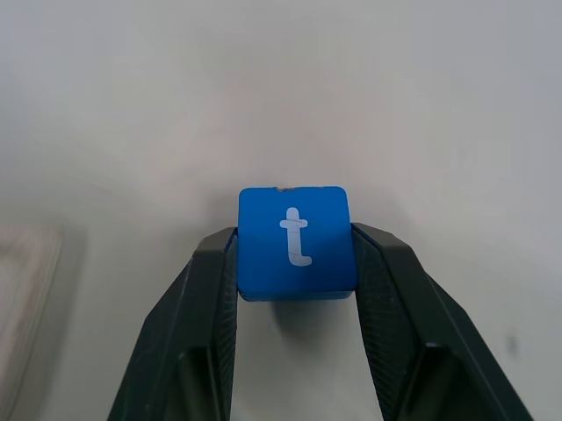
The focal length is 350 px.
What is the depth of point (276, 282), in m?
0.09
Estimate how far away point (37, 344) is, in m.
0.10
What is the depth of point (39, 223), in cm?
11.7
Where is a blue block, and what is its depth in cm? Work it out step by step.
Position in the image: (295, 243)
Endpoints: (296, 189), (297, 298)
Size in pixels = √((297 − 296)² + (298 − 189)²) = 109 px
True size ≈ 3.2 cm
Depth = focal length × true size / size in pixels = 350 × 3.2 / 109 = 10.3 cm
